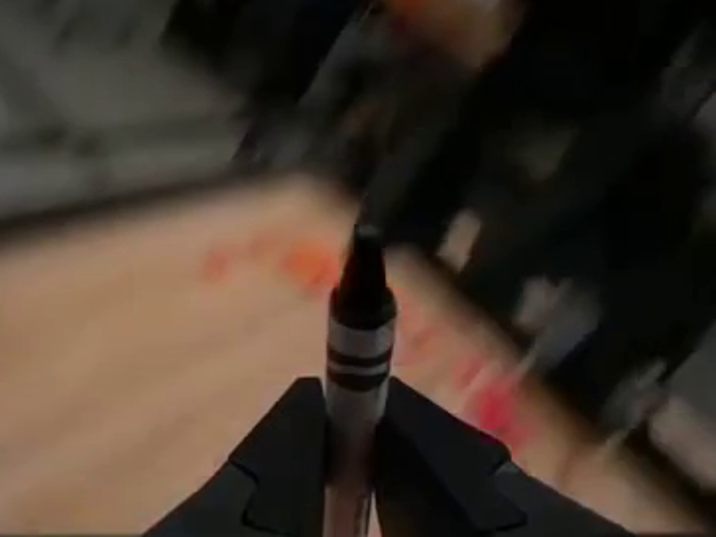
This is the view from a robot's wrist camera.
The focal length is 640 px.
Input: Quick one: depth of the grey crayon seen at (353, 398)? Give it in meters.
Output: 0.088m
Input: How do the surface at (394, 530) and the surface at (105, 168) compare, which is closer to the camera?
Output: the surface at (394, 530)
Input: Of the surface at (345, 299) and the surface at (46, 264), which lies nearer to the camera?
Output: the surface at (345, 299)
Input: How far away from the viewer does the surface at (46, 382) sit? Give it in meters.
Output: 0.338m
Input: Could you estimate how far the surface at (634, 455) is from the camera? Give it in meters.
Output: 0.648m
